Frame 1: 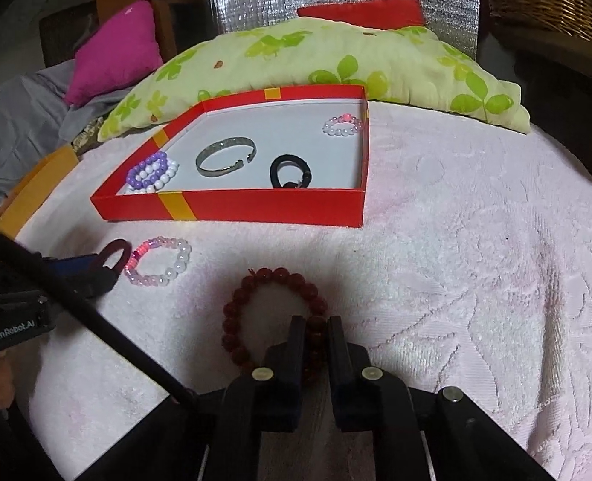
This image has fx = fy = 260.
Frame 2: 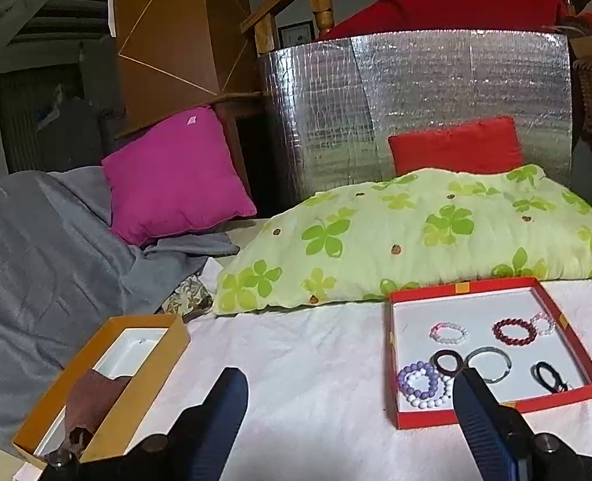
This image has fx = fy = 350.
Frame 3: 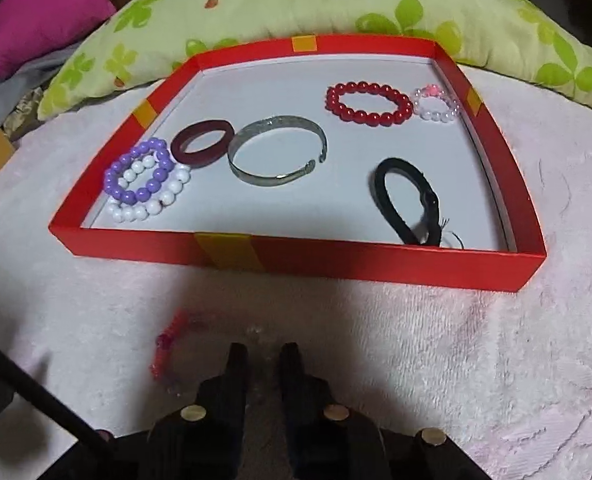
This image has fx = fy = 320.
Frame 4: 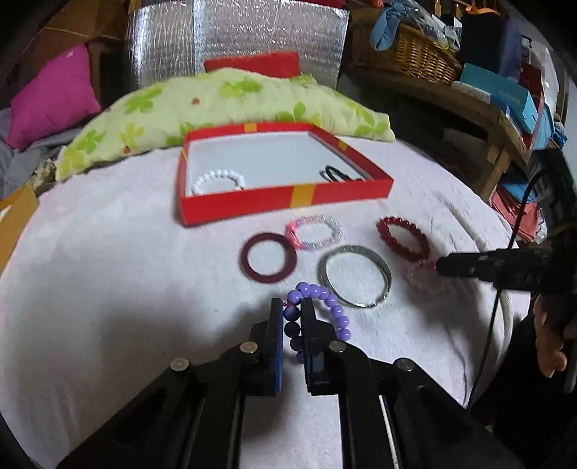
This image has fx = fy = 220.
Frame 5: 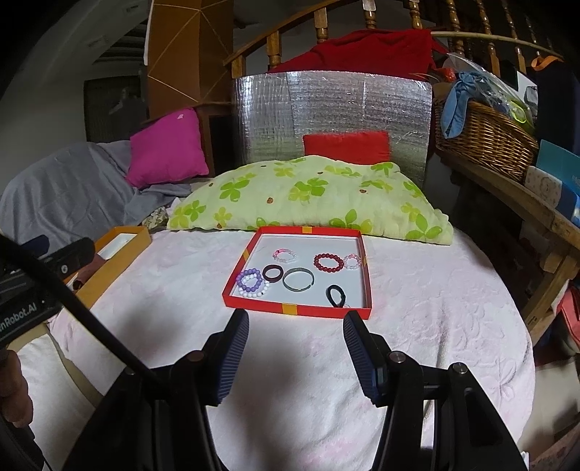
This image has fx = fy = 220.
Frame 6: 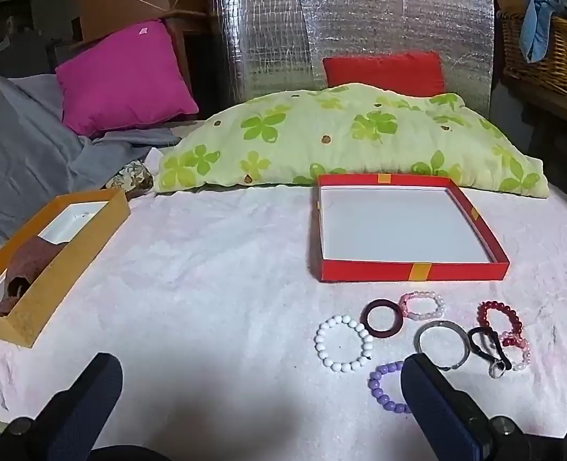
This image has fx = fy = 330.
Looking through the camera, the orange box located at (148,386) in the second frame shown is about 19.5 inches away.
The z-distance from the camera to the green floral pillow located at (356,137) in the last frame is 24.4 inches.
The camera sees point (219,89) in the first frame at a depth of 14.9 inches.
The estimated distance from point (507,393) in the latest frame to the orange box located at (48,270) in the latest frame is 23.7 inches.
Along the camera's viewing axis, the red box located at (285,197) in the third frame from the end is 8.9 inches out.
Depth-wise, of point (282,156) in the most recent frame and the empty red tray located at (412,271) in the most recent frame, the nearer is the empty red tray located at (412,271) in the most recent frame.
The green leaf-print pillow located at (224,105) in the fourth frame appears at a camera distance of 14.6 inches.
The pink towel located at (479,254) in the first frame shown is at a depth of 5.8 inches.
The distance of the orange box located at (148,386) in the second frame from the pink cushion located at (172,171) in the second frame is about 22.7 inches.
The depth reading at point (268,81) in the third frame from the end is 17.0 inches.
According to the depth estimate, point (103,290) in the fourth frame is 5.6 inches from the camera.
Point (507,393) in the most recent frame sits 9.7 inches from the camera.
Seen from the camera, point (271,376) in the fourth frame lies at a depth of 2.6 inches.
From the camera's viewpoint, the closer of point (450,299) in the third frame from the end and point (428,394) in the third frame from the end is point (428,394) in the third frame from the end.
